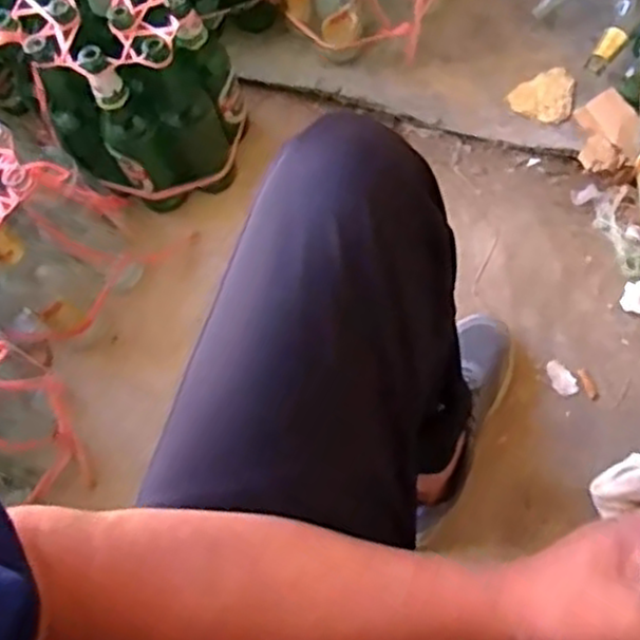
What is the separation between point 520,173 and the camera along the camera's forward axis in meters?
1.01

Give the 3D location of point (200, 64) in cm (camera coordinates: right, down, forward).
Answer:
(-14.1, -30.2, 92.0)

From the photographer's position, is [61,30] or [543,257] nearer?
[61,30]

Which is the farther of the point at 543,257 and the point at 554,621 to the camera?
the point at 543,257

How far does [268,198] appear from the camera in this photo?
19.06 inches

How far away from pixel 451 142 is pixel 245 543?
74.0cm

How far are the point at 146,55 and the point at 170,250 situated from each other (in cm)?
27.3

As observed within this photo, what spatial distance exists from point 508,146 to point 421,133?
11.9cm

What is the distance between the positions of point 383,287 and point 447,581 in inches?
6.70

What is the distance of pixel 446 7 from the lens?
109.7 centimetres

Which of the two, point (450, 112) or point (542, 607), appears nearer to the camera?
point (542, 607)

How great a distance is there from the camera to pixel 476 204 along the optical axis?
3.229 feet

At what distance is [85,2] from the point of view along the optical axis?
92.1 cm

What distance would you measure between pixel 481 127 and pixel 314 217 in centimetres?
61.9

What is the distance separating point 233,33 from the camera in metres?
1.10

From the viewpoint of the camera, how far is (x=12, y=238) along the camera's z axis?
80.3 centimetres

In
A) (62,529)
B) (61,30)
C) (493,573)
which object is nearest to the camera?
(62,529)

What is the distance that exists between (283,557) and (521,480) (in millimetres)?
538

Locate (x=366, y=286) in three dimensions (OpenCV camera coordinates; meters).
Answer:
(0.028, -0.020, 0.460)

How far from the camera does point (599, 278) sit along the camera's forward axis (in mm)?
950

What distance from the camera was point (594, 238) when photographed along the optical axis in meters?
0.97

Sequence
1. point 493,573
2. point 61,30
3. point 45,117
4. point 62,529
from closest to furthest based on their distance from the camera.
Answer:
point 62,529 → point 493,573 → point 61,30 → point 45,117

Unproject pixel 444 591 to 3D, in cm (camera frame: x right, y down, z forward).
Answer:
(6.9, 15.0, 43.6)
